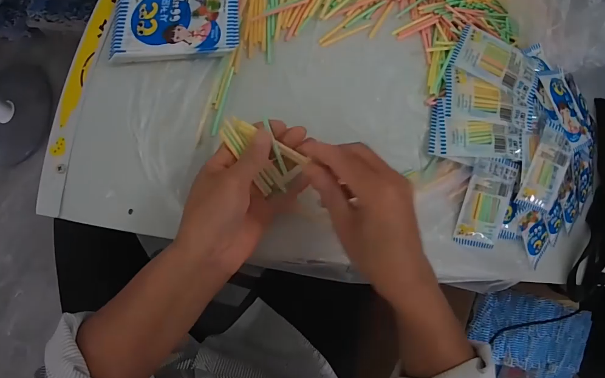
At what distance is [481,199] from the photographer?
0.365 m

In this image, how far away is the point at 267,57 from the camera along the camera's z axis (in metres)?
0.322

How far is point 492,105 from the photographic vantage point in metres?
0.356

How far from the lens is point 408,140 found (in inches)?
14.08

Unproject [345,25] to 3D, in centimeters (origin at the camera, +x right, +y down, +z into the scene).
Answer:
(3.9, -16.4, 34.7)

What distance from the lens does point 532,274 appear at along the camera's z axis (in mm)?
403

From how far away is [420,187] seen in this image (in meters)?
0.357

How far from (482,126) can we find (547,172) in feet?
0.340

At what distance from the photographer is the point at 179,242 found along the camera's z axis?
0.768ft

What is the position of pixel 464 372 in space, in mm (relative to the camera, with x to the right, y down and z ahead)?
(131, 151, 258)

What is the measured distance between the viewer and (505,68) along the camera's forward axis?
1.171ft

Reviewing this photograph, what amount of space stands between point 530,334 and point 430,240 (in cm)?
36.9

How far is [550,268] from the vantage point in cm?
41.9

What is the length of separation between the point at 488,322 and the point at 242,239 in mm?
438

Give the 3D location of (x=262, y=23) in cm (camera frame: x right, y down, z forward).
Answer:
(-4.0, -15.3, 32.0)
